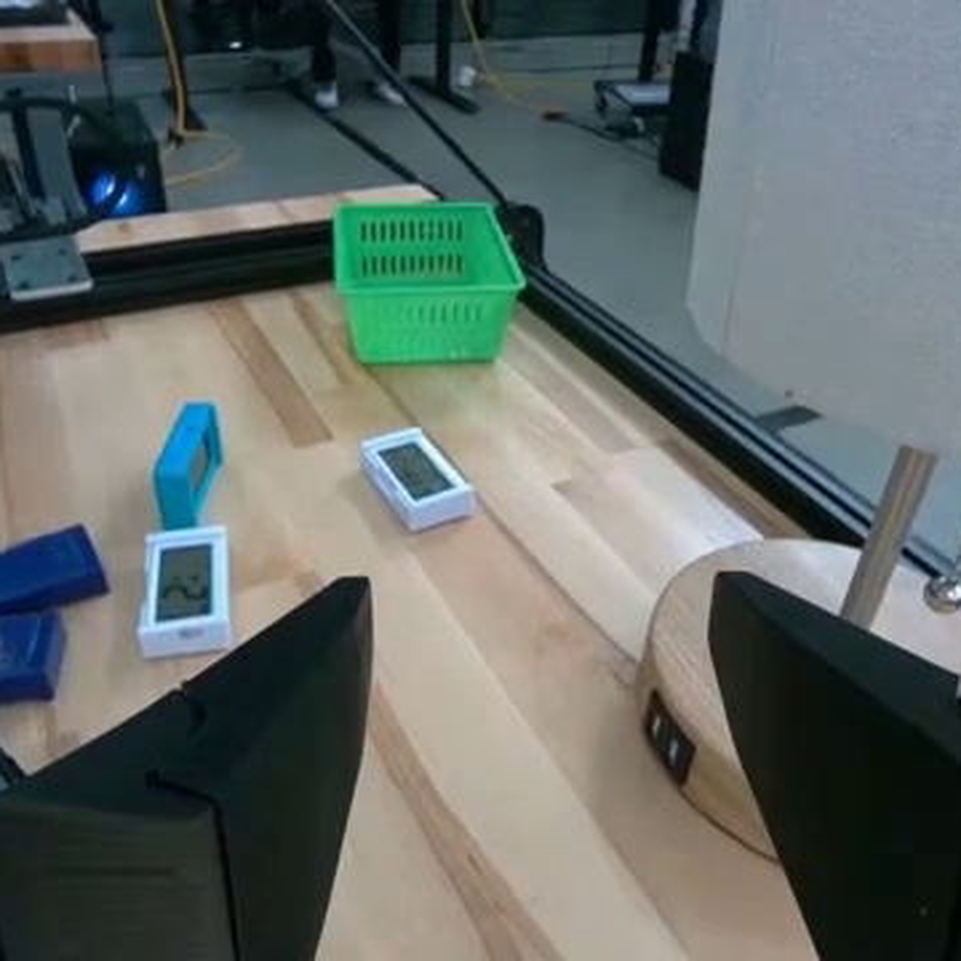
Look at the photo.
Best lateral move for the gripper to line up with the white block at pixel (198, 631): left.
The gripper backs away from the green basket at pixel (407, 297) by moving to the right.
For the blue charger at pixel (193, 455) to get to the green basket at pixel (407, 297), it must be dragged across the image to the right.
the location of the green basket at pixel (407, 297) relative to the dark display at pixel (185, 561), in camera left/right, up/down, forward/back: 8.4 centimetres right, 14.5 centimetres up and 14.6 centimetres forward
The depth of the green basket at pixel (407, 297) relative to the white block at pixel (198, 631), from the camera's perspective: farther.
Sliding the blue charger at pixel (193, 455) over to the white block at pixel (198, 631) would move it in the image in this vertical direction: down.
